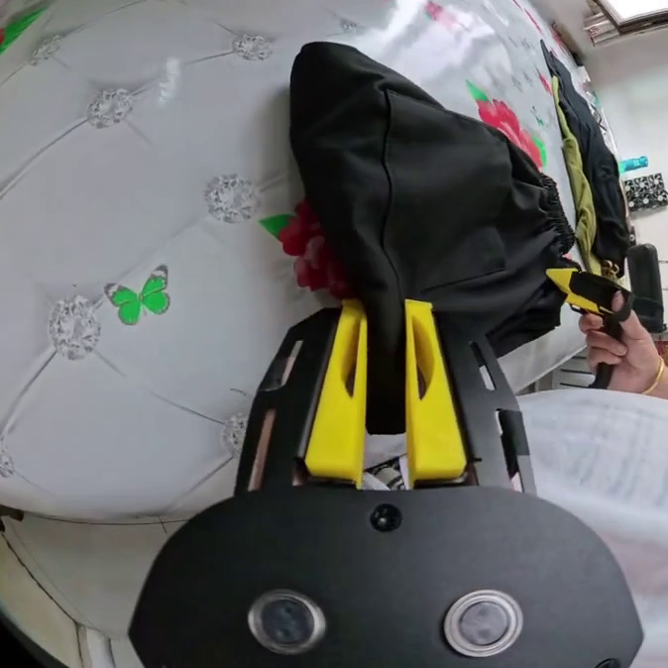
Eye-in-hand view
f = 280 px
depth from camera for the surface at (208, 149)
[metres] 0.120 metres
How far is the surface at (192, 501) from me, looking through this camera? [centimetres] 12.7 centimetres
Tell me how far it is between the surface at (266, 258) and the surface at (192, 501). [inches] 5.3 inches
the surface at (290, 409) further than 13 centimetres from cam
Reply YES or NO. NO
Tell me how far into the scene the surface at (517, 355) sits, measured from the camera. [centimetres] 26.2 centimetres
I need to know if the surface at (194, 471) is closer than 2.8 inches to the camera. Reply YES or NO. NO
